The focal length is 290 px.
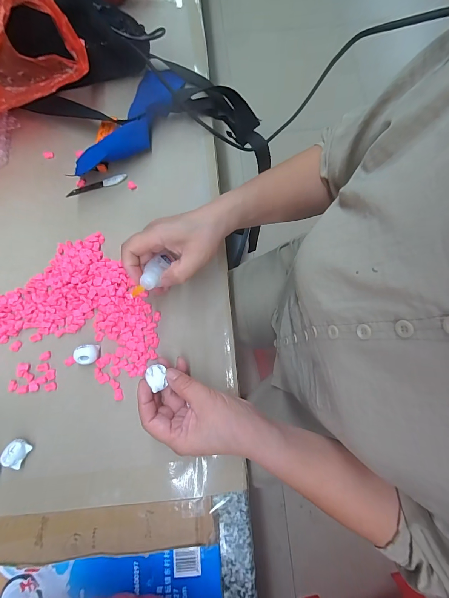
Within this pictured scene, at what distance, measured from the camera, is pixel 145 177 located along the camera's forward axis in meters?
0.392

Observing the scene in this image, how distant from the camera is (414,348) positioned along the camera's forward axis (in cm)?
19.2

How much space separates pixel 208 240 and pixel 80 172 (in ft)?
0.734

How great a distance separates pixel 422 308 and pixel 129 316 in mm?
282

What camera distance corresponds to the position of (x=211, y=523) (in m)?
0.294

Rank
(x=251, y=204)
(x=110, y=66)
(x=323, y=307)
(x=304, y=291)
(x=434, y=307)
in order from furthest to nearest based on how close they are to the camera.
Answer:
(x=110, y=66) > (x=251, y=204) > (x=304, y=291) > (x=323, y=307) > (x=434, y=307)

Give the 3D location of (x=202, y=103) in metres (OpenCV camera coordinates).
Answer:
(-0.031, -0.277, 0.409)

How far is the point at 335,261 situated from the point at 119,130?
32.8cm

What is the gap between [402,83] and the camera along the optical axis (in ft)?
0.766

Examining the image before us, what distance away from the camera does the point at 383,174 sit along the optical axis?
0.736 ft

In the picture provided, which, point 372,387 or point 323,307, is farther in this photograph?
point 323,307

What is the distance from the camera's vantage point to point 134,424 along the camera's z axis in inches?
12.78

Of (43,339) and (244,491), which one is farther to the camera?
(43,339)

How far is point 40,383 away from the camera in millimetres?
326

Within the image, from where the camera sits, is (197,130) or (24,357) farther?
(197,130)

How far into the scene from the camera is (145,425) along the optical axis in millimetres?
269

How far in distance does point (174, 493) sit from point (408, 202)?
0.339 meters

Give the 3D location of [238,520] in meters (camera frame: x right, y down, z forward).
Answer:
(0.014, 0.228, 0.298)

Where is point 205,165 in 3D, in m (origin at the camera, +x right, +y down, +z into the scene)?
(-0.027, -0.188, 0.406)

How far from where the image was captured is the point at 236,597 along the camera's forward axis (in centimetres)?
28.4

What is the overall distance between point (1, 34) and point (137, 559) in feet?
1.791

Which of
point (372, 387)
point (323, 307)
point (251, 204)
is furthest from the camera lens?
point (251, 204)

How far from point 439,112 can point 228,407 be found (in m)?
0.276
